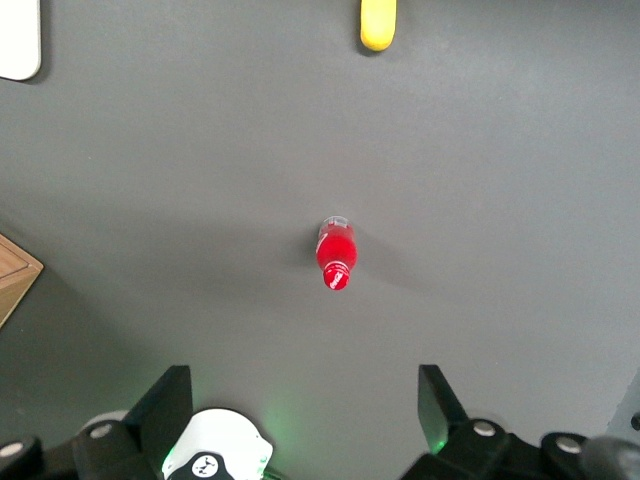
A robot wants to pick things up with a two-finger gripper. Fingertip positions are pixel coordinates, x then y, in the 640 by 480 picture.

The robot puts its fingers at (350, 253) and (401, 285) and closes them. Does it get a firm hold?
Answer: No

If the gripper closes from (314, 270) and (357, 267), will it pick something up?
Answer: Yes

